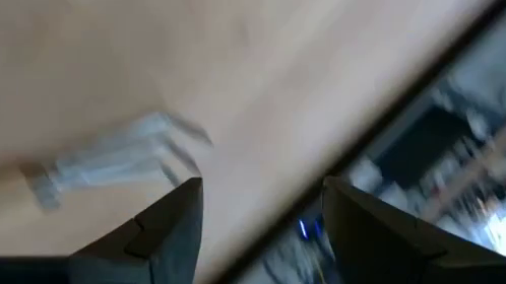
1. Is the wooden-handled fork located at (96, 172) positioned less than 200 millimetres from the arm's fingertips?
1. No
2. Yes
2
